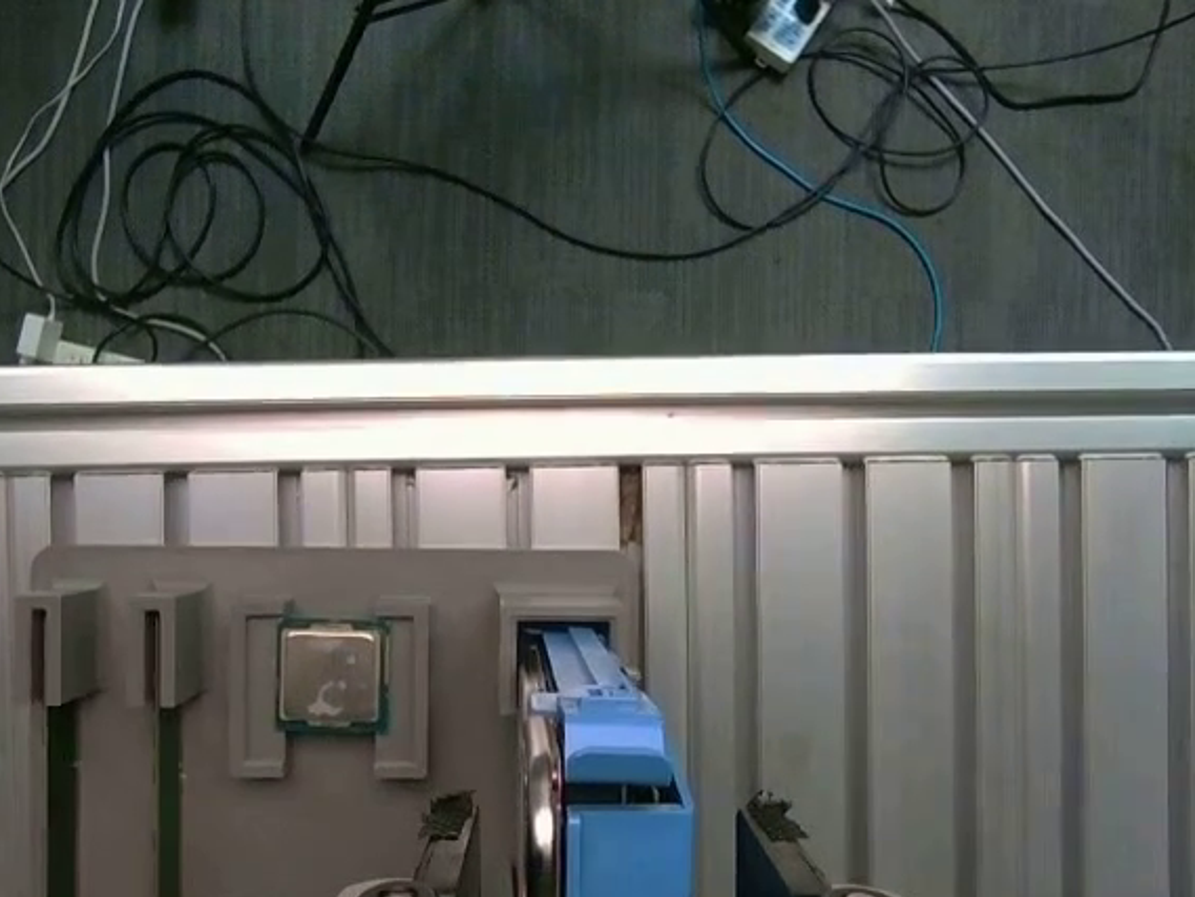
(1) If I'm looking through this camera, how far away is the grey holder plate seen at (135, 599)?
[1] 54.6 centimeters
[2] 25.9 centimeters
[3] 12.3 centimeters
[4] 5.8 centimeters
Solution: 2
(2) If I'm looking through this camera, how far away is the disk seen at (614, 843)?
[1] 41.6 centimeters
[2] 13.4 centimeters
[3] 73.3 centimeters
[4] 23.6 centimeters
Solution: 2
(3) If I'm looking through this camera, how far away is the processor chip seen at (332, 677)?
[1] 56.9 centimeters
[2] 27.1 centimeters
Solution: 2
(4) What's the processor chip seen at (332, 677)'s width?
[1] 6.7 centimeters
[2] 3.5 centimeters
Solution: 2
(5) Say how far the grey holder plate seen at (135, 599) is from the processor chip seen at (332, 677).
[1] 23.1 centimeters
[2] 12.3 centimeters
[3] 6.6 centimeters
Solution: 3
